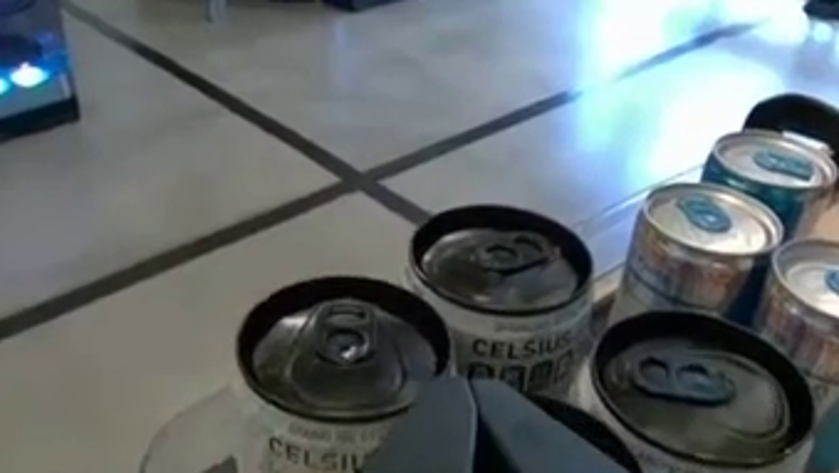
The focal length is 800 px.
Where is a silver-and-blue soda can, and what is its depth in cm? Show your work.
Position in the image: (765, 162)
Opposite edges: (723, 136), (824, 208)
Size in the image = sqrt((824 - 723)**2 + (208 - 136)**2) = 124 px
Physical size ~ 5.4 cm
Depth = focal length * physical size / size in the image = 800 * 5.4 / 124 = 34.8 cm
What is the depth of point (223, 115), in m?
2.537
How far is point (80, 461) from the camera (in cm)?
141.2
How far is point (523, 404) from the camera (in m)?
0.095
